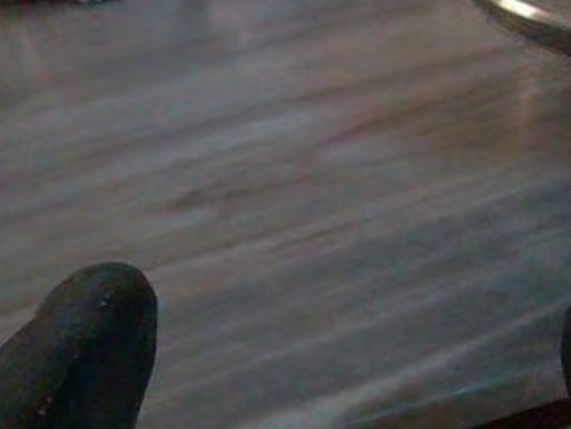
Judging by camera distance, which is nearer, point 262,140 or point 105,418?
point 105,418

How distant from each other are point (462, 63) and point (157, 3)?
0.25 meters

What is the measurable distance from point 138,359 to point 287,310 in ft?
0.28

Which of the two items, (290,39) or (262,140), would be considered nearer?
(262,140)

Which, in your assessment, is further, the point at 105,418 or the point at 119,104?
the point at 119,104

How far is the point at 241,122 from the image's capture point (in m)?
0.29

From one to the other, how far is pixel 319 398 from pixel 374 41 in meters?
0.25

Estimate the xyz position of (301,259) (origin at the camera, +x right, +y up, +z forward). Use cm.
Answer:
(0.5, -1.4, 19.6)

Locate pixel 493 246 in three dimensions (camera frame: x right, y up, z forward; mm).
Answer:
(63, -10, 191)

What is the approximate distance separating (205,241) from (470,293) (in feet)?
0.28

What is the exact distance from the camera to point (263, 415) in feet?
0.49

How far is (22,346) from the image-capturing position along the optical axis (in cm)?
7.5

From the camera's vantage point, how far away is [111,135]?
0.29m

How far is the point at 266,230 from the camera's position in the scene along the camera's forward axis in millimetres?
211

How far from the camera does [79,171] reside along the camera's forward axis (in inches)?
10.39

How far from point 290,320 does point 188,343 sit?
0.092ft

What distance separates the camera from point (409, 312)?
171mm

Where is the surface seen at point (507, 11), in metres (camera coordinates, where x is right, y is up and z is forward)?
(0.063, 0.058, 0.185)

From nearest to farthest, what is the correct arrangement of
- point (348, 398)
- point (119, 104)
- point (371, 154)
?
1. point (348, 398)
2. point (371, 154)
3. point (119, 104)

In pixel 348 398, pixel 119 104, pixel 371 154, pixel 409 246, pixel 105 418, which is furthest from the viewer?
pixel 119 104

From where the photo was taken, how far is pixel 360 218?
0.694 ft

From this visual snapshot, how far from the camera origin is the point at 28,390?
0.07 m

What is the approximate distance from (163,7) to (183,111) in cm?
19.4
